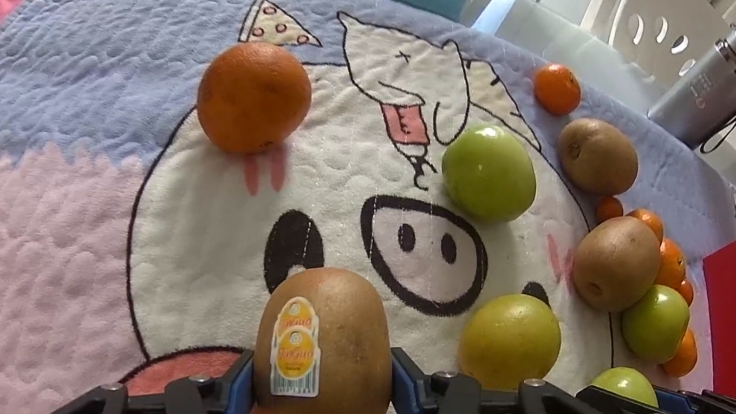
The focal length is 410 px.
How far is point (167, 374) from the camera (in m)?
0.158
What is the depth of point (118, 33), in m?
0.215
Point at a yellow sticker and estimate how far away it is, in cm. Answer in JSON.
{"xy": [295, 354], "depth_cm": 12.4}
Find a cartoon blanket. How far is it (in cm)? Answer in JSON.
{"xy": [23, 235], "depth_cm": 16.1}
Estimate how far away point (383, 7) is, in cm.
26.1
